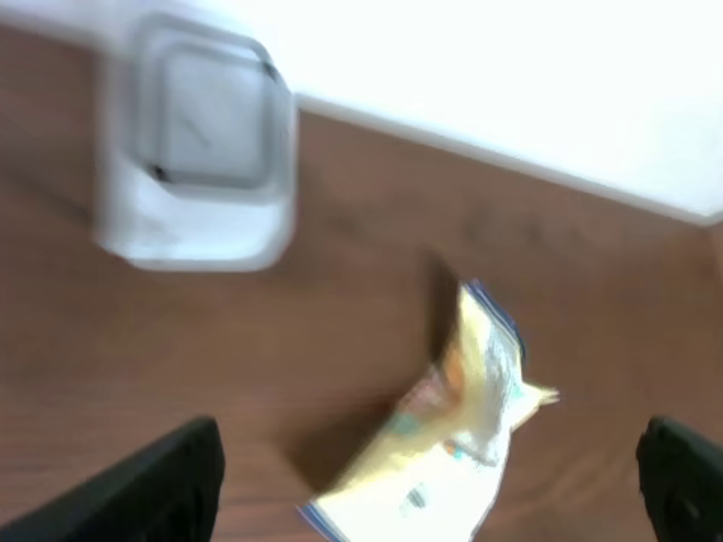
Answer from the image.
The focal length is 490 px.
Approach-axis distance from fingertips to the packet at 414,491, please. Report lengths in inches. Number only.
5.6
